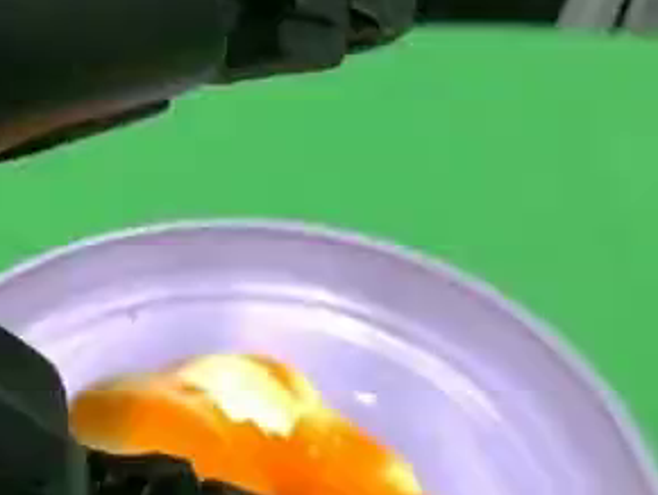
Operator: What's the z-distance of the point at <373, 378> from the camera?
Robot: 26.5 centimetres
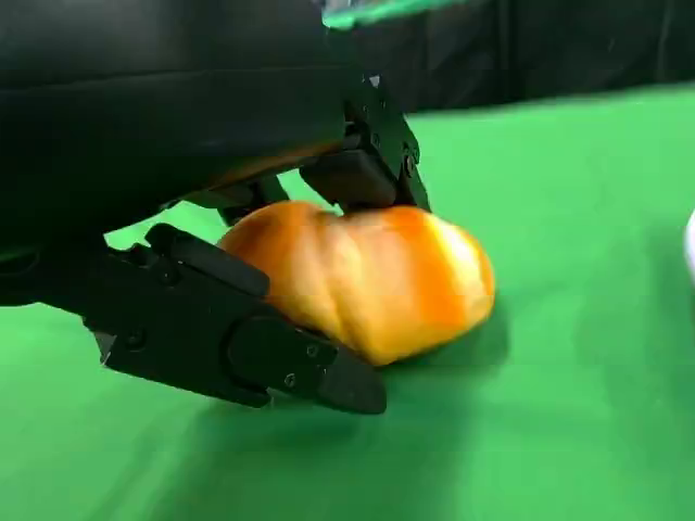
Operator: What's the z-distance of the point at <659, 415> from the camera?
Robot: 11.1 centimetres
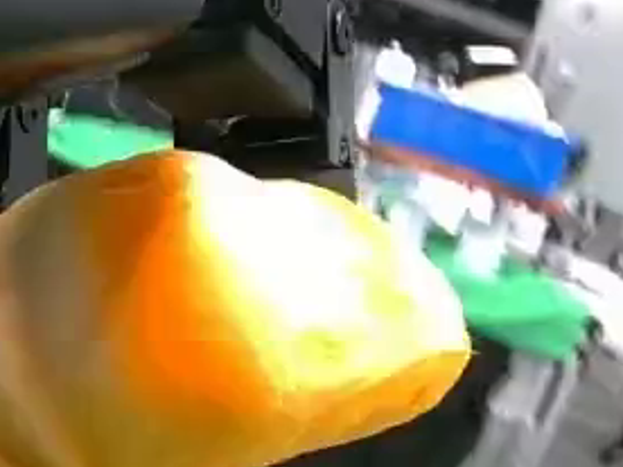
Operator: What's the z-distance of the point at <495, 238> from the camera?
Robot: 100.4 centimetres
